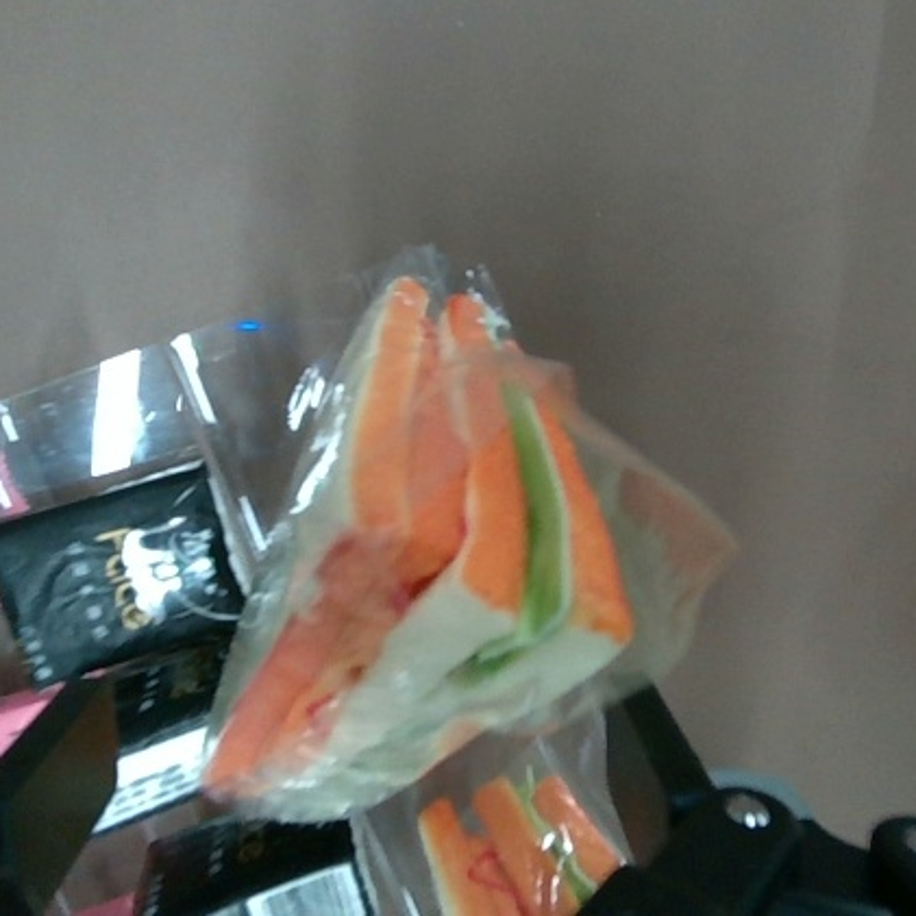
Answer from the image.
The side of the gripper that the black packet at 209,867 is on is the left.
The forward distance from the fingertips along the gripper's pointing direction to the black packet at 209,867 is 9.5 cm.
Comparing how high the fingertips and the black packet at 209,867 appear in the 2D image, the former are higher.
